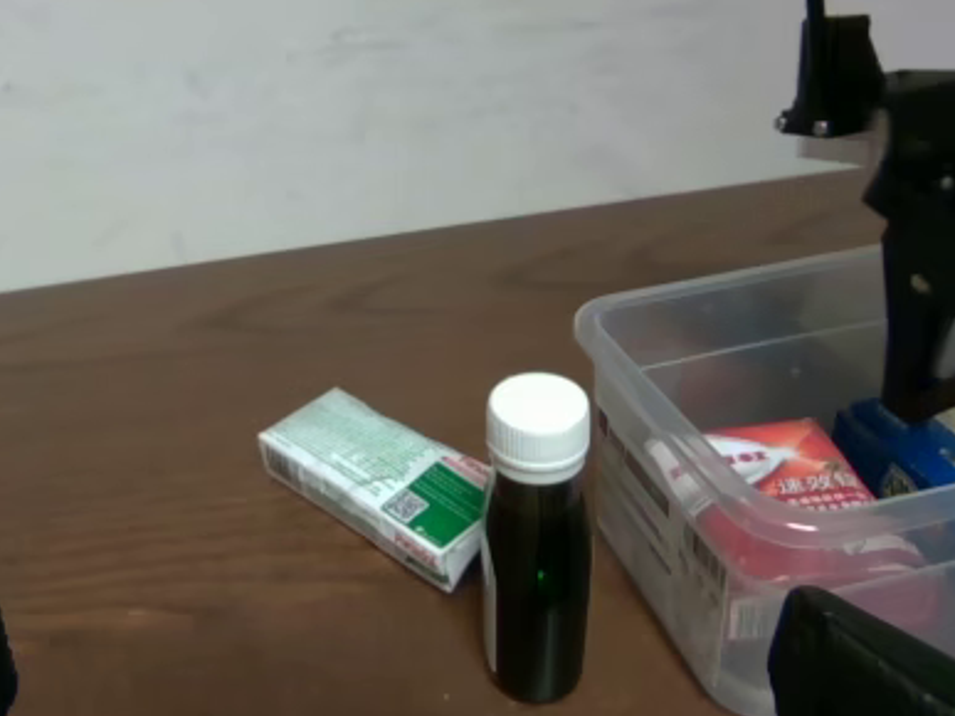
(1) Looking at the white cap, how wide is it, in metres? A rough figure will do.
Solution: 0.03
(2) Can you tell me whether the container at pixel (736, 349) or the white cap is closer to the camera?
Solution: white cap
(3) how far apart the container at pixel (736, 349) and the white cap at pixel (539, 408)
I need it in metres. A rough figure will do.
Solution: 0.15
